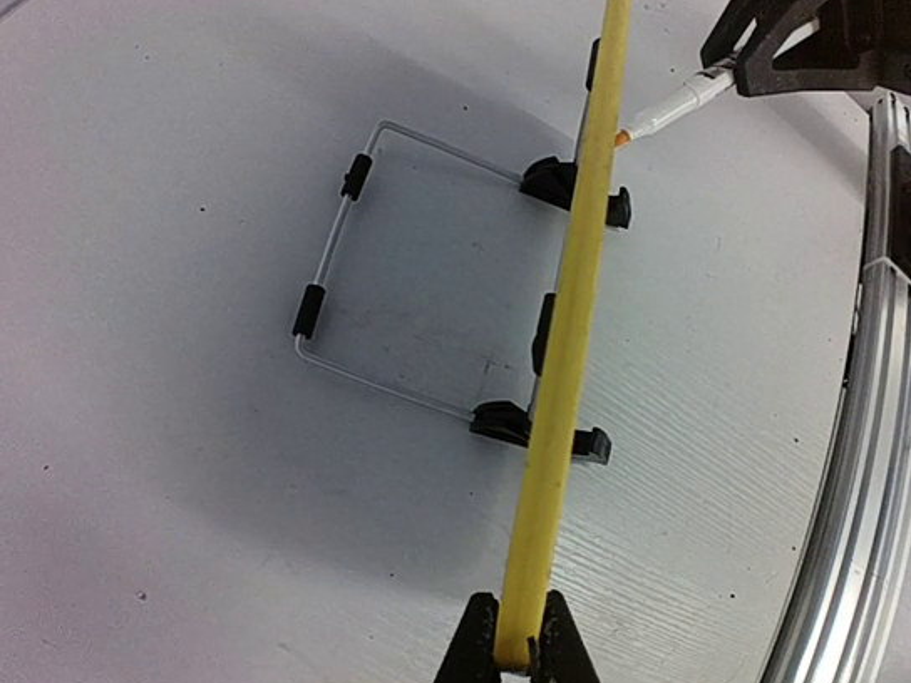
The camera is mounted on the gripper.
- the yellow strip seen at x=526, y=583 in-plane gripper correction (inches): right 0.0, up 1.0
